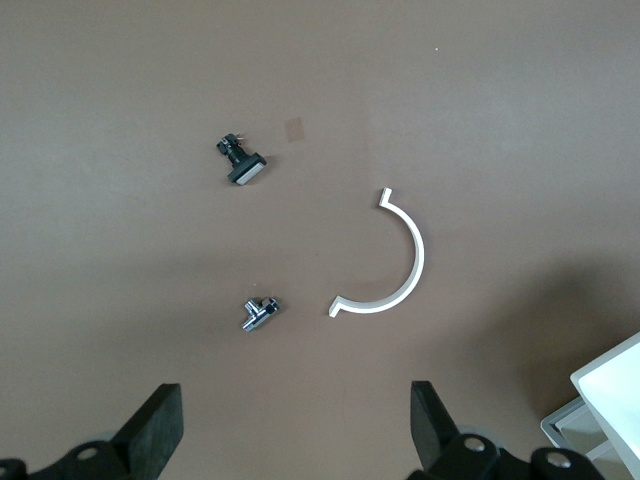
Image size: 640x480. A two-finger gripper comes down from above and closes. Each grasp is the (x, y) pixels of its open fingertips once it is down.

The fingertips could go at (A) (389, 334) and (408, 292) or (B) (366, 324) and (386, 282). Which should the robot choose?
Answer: B

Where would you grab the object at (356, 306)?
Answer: [[402, 271], [422, 280]]

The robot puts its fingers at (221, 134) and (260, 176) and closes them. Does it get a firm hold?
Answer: Yes

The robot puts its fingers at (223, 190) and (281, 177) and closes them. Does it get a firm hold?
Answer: No

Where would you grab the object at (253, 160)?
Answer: [[218, 182], [272, 145]]

